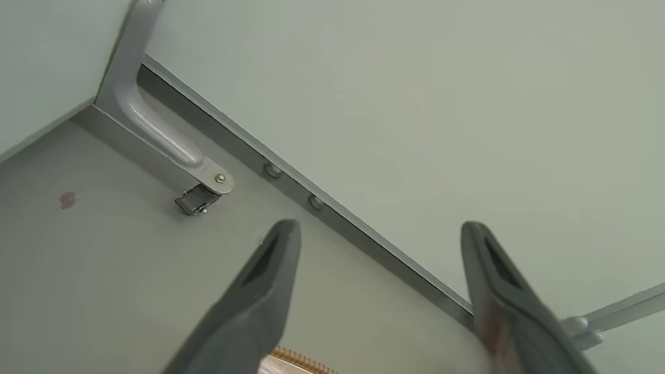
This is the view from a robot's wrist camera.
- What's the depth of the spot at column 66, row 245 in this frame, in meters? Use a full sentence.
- The distance from the camera to the spot at column 66, row 245 is 0.503 meters.
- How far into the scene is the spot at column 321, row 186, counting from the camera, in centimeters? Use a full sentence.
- From where the picture was taken, the spot at column 321, row 186 is about 72.4 centimeters away.
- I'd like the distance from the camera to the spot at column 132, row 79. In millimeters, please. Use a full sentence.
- The distance between the lens and the spot at column 132, row 79 is 538 millimeters.
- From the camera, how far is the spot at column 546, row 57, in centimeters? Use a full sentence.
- From the lens, the spot at column 546, row 57 is about 50.9 centimeters away.
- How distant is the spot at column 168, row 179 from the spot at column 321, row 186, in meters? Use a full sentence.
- The spot at column 321, row 186 and the spot at column 168, row 179 are 0.247 meters apart.
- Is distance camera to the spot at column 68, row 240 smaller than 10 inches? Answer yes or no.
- no
